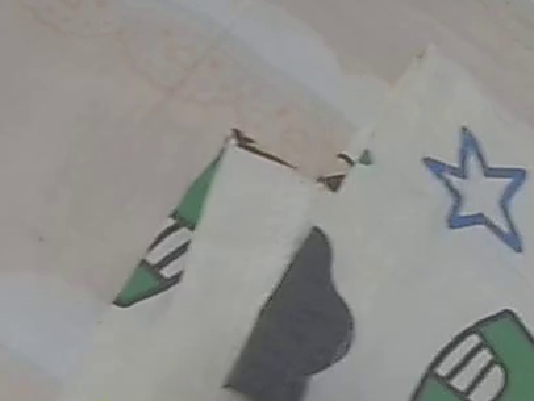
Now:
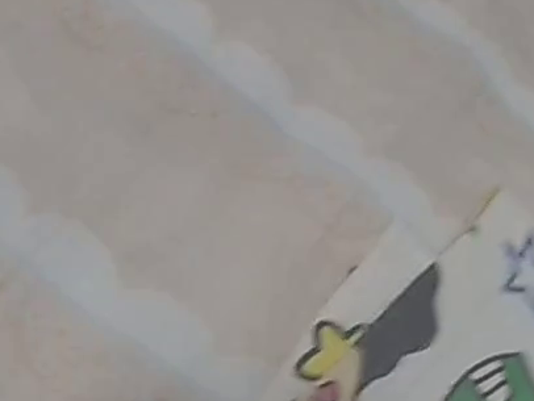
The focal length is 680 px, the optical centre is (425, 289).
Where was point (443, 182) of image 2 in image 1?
[356, 32]
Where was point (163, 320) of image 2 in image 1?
out of view
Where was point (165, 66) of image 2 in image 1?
out of view
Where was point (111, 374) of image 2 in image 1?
out of view
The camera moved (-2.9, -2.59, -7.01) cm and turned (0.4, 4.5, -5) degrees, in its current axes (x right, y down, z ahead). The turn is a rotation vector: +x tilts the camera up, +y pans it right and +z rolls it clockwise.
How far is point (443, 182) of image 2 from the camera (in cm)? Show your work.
Match in image 1: (356, 32)
Lens distortion: too large to triangulate
Depth by eye ≈ 22.3 cm
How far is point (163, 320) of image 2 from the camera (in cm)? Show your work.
Match in image 1: out of view, so can't triangulate
Depth by eye ≈ 16.1 cm
